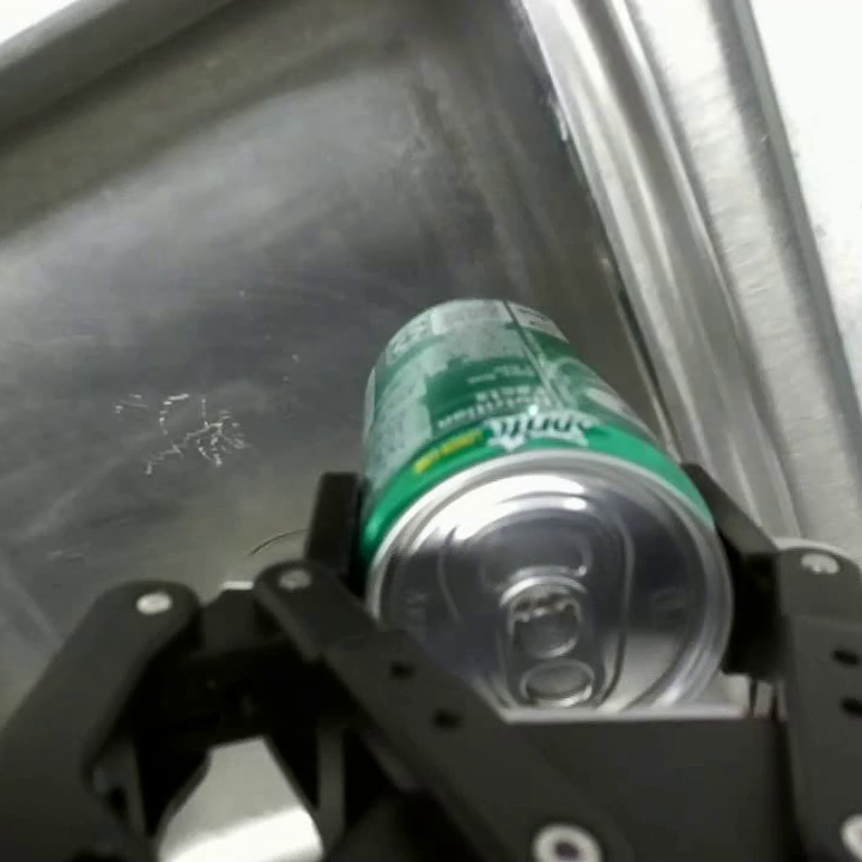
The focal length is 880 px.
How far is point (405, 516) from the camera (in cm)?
13.1
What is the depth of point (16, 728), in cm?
9.5
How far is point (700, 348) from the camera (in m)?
0.26
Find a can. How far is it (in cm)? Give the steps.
Location: (539, 548)
Endpoints: (361, 522), (697, 490)
Span in the image = √((697 - 361)² + (522 - 490)²) = 338 px
Physical span ≈ 5.0 cm
Distance from the camera = focal length × physical span / span in the image = 880 × 5.0 / 338 = 13.0 cm
